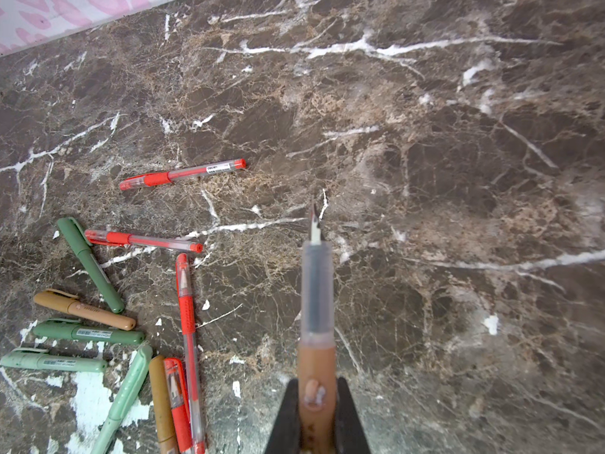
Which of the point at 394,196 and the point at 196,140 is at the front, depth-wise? The point at 394,196 is closer to the camera.
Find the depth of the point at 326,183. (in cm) 21.4 centimeters from the camera.
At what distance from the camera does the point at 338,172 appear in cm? About 21.2 centimeters.
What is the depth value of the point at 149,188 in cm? Maybe 28.1 centimeters.
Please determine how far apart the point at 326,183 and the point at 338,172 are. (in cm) I get 1.3 centimeters.
